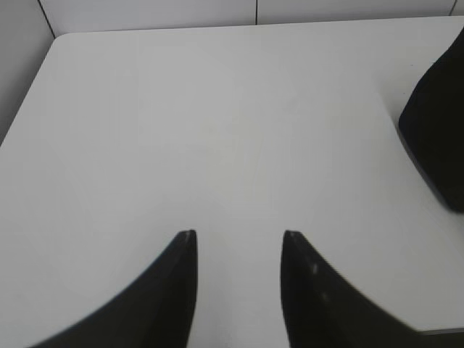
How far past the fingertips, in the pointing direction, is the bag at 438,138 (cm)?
24.5cm
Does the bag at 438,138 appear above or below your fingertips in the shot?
above
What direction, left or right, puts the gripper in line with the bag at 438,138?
right
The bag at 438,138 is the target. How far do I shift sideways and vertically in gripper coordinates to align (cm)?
20.2cm to the right; 3.1cm down
